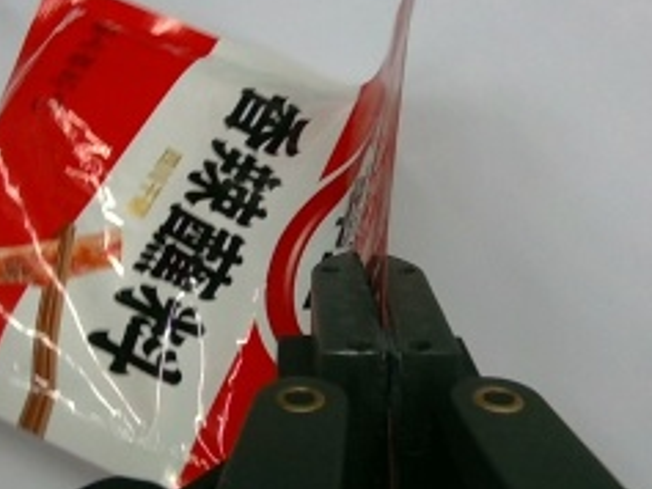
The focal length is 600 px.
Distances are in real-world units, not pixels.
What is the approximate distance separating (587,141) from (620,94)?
0.034m

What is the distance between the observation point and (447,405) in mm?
74

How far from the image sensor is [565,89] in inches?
9.75

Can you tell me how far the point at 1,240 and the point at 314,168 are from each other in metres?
0.098

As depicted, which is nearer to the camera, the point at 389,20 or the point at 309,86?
the point at 309,86

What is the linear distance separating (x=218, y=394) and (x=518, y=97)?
16.7 cm

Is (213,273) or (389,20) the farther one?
(389,20)

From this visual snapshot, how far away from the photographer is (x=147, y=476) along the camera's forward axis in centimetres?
14.6

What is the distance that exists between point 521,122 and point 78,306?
0.570 feet

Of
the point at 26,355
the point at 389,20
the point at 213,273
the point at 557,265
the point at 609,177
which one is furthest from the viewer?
the point at 389,20

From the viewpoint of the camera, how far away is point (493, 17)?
26.5 centimetres

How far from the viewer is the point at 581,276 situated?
0.665ft

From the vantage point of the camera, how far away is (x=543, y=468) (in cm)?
6.1

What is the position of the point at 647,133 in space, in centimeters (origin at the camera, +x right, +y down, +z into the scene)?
(12.8, -4.4, 24.1)

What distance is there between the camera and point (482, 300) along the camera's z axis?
19.3cm

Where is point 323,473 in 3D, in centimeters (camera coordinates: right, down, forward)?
(0.0, 2.3, 6.0)

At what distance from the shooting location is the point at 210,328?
168 millimetres

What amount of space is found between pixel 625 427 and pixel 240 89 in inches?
6.47

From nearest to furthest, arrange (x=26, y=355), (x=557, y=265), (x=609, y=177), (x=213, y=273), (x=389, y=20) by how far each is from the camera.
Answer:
(x=26, y=355), (x=213, y=273), (x=557, y=265), (x=609, y=177), (x=389, y=20)

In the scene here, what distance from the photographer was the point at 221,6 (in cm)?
24.8

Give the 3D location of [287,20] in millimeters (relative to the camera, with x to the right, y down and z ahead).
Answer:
(-16, -92, 248)
